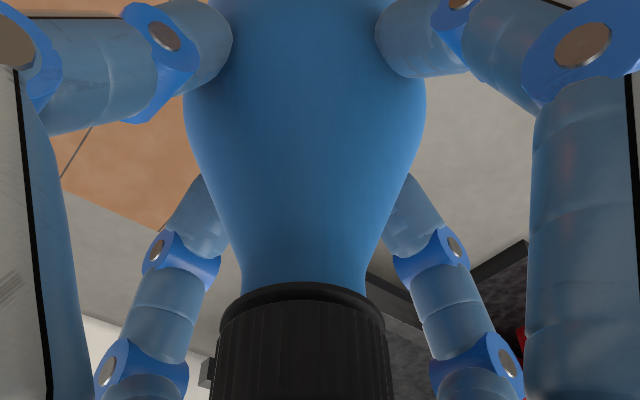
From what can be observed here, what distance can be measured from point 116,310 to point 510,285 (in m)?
1.660

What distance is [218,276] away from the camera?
6.819 ft

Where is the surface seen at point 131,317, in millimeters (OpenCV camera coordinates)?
(-48, 30, 132)

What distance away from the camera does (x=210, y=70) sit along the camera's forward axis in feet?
0.357

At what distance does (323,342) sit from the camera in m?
0.076

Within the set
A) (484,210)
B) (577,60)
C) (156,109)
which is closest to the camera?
(577,60)

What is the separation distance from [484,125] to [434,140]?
0.154 metres

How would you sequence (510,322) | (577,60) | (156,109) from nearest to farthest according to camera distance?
(577,60), (156,109), (510,322)

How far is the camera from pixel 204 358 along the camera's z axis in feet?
8.304

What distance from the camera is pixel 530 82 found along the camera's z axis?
0.071 m

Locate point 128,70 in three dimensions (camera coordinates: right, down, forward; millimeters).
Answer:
(-31, -21, 82)

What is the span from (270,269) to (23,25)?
0.170 ft

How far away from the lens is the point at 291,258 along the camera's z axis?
0.296ft

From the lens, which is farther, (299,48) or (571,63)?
(299,48)

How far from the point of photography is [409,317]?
1783 mm

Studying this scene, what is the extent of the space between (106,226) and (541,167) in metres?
1.965

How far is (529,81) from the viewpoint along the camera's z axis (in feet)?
0.233

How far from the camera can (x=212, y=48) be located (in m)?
0.106

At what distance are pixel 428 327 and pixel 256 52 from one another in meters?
0.082

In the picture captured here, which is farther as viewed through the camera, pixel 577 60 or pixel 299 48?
pixel 299 48

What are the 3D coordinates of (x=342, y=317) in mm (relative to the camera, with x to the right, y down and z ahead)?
(4, 18, 80)

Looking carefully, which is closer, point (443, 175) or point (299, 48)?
point (299, 48)

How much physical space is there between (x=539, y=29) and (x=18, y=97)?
70mm
